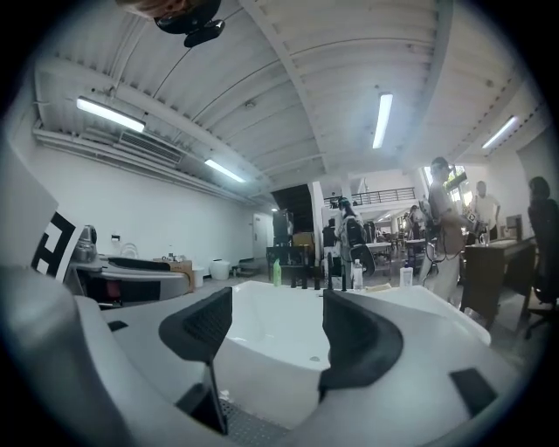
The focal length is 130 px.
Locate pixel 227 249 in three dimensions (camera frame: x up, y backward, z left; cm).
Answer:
(-75.1, -397.5, 161.1)

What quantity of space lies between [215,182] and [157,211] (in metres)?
1.785

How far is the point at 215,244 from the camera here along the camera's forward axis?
3.606 meters

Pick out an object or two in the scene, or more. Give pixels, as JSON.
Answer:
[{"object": "mat", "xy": [244, 427]}, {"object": "tub", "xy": [280, 358]}]

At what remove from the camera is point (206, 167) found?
9.167ft

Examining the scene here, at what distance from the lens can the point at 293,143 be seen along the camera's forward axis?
2.306 metres

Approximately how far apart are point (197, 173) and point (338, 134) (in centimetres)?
334.3

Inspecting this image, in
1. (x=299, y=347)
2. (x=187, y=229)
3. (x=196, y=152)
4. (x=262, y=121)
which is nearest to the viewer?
(x=299, y=347)

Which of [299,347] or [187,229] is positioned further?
[187,229]

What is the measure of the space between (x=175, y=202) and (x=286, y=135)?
288.2cm

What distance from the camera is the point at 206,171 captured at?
2960 millimetres

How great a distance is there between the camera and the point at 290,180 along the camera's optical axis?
357.2 centimetres

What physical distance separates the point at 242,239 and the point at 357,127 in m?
4.490

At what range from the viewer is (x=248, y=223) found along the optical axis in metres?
5.033

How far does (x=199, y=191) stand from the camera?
3279 millimetres

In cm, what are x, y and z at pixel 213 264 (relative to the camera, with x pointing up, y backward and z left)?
(-102.9, -316.2, 169.3)

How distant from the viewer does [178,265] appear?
6.466ft

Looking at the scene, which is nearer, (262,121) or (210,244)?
(262,121)
